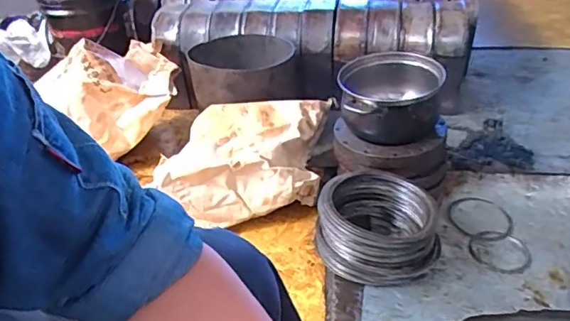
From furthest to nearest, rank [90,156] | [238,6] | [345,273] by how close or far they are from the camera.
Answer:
[238,6] > [345,273] > [90,156]

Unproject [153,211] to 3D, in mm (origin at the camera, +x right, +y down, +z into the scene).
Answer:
(-92, 36, 358)

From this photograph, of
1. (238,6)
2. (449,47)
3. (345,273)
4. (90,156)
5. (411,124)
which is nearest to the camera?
(90,156)

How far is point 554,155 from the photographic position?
1357 mm

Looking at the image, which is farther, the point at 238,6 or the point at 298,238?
the point at 238,6

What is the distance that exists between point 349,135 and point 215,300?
2.709ft

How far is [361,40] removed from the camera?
5.115 feet

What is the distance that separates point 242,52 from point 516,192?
0.887m

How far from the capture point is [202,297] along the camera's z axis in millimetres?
357

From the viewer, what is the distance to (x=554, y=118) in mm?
1555

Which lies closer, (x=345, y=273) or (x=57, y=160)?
(x=57, y=160)

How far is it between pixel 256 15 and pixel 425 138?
32.33 inches

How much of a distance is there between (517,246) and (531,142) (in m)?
0.523

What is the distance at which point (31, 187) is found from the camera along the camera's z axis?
27.8cm

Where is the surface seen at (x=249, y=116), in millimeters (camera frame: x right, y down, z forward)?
(-83, -103, 1201)

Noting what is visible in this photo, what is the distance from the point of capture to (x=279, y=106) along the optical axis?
124.4 cm

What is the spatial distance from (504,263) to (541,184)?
28.3 cm

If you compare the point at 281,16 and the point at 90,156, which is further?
the point at 281,16

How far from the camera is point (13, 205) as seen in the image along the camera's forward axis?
0.259 m

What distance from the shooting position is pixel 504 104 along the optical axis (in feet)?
5.385

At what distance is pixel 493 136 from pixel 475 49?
87.4 cm

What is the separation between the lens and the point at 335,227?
3.018 ft

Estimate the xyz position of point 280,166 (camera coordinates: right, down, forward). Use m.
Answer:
(-0.010, 0.013, 1.095)
